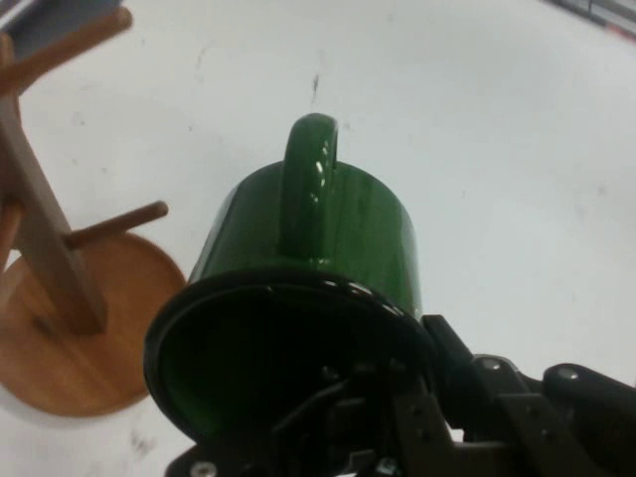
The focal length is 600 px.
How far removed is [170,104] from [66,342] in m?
0.249

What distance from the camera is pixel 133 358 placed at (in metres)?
0.464

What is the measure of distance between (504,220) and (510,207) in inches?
0.70

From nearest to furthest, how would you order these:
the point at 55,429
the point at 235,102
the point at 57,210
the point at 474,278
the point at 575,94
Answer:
1. the point at 57,210
2. the point at 55,429
3. the point at 474,278
4. the point at 235,102
5. the point at 575,94

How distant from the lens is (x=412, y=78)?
65.3 centimetres

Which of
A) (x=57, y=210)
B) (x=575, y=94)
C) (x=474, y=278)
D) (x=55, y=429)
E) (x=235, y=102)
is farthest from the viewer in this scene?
(x=575, y=94)

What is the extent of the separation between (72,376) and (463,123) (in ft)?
1.448

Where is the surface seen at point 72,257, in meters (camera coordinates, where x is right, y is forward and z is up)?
(-0.143, 0.352, -0.012)

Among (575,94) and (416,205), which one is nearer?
(416,205)

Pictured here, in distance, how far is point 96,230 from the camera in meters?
0.342

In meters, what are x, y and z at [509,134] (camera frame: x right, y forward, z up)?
(0.200, 0.634, 0.108)

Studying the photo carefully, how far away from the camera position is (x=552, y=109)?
0.661m

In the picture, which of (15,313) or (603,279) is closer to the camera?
(15,313)

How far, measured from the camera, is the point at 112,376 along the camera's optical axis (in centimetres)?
45.5

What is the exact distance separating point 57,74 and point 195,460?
1.852 ft

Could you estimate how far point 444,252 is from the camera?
1.811 ft

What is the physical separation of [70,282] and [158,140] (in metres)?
0.227

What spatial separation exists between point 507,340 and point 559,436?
0.438 metres

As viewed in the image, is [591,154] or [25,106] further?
[591,154]

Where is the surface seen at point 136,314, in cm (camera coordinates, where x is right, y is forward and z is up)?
(-14.4, 47.8, -6.1)

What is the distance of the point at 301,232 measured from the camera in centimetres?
13.8

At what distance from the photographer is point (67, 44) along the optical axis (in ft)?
0.693

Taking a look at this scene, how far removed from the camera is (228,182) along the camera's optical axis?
0.554 meters
